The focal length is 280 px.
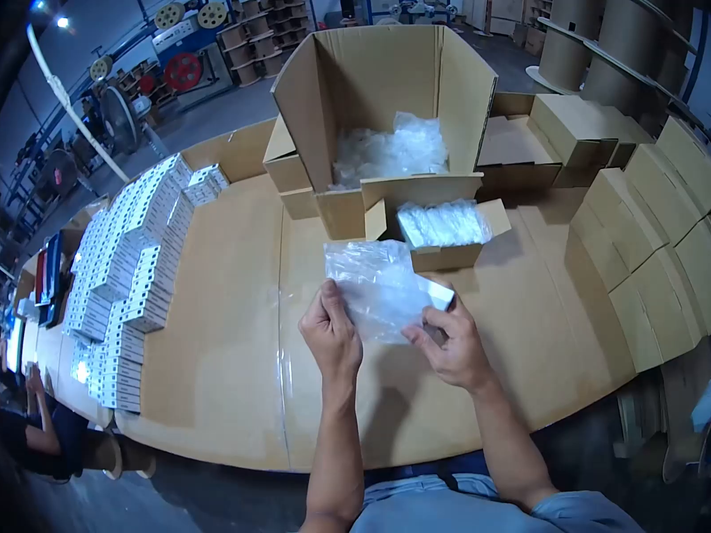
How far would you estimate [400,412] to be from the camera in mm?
435

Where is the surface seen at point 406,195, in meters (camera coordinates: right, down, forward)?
(0.093, -0.131, 0.487)

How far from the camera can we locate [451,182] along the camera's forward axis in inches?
17.91

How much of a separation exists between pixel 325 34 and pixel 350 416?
0.694m

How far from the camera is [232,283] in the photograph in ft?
1.987

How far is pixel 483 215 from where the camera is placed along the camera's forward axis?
0.473 m

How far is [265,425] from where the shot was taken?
44.3 cm

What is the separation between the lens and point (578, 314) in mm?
441

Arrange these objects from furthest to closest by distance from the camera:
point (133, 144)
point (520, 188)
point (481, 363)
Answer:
point (133, 144) > point (520, 188) > point (481, 363)

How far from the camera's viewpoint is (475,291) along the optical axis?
20.41 inches

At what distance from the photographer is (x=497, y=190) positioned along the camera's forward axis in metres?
0.570

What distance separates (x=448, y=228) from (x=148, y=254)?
2.455 ft

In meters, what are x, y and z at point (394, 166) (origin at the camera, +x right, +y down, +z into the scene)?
(0.086, -0.226, 0.584)

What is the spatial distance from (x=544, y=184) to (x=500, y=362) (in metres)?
0.482

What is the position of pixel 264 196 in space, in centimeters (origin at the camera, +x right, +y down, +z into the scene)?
(-25.5, -19.5, 71.9)

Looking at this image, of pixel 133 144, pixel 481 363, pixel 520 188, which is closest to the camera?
pixel 481 363

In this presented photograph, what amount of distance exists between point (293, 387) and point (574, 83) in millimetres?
1710

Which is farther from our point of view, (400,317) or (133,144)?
(133,144)

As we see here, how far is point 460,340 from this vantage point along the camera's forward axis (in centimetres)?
27.8

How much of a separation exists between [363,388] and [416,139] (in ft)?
2.007

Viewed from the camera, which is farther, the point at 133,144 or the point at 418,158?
the point at 133,144

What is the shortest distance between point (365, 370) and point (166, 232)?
0.639 m
